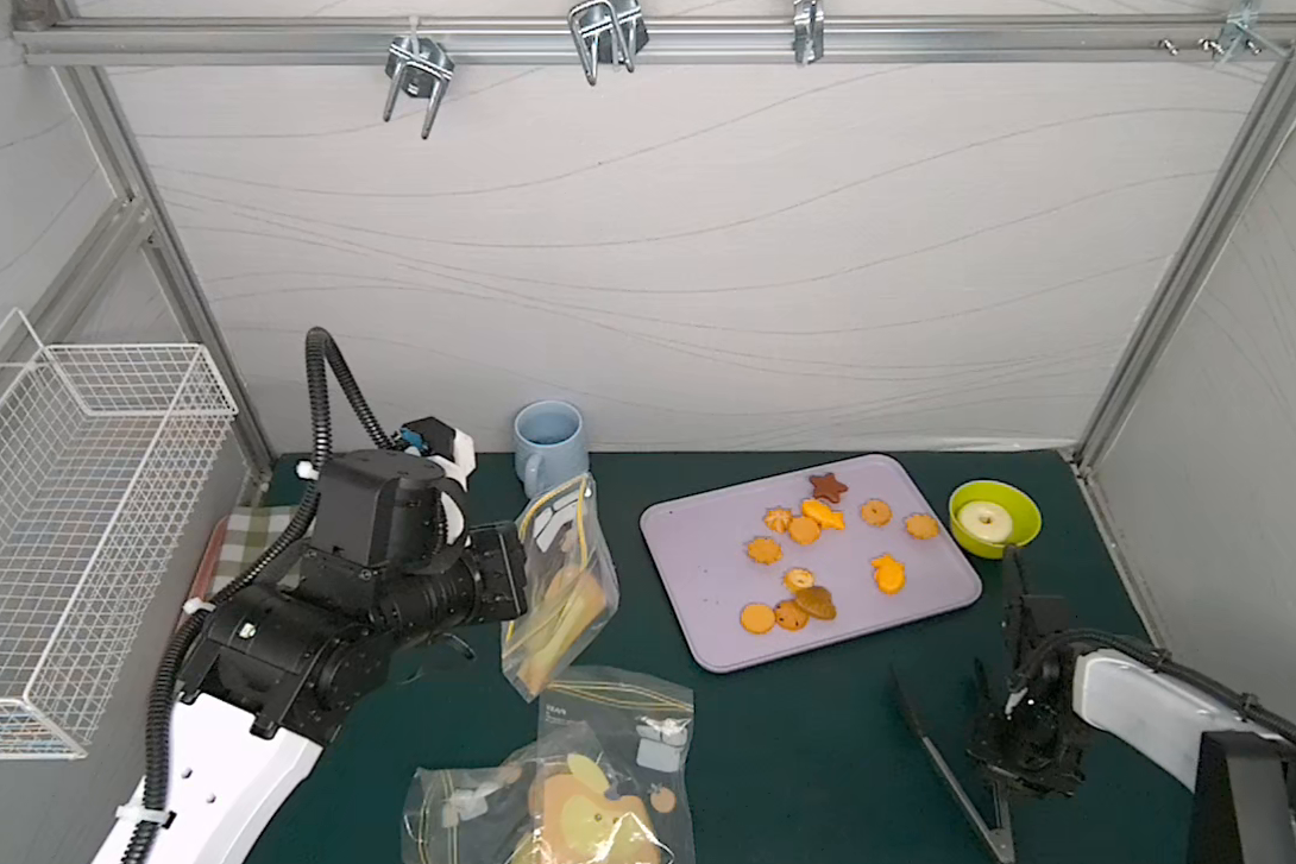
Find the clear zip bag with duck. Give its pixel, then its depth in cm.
(560, 811), 86.1 cm
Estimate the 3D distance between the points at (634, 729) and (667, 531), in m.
0.289
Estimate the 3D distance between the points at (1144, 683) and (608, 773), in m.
0.501
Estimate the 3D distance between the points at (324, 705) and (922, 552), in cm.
86.4
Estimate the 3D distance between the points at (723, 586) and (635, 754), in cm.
26.1
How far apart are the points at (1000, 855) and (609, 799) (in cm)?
39.6
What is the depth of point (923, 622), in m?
1.024
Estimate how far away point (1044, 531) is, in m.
1.090
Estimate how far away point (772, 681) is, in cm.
100.1
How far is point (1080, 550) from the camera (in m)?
1.179
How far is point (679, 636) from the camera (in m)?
1.048
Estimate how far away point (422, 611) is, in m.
0.537
